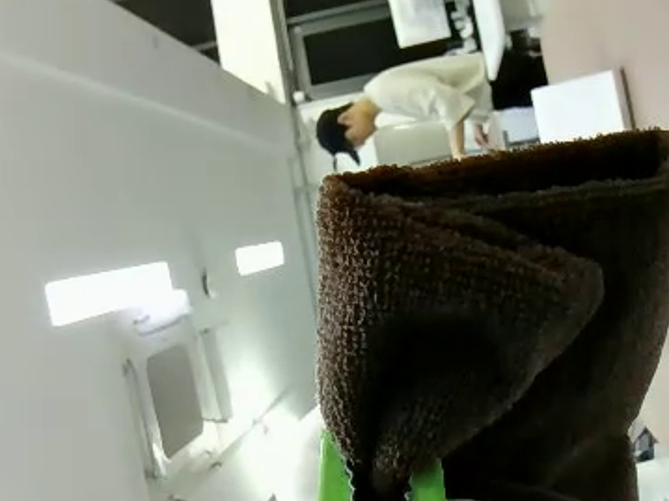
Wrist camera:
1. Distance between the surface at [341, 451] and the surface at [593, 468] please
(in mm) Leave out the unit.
58
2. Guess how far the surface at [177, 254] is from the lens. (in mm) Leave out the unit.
3588
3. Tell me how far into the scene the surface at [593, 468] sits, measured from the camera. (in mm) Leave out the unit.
138
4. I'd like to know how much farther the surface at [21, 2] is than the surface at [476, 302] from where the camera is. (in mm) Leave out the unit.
2423
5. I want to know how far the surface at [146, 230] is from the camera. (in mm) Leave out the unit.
3308
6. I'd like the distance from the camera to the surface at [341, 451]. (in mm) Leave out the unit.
126
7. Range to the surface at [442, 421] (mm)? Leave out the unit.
122
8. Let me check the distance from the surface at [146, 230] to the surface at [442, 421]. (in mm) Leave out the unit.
3331
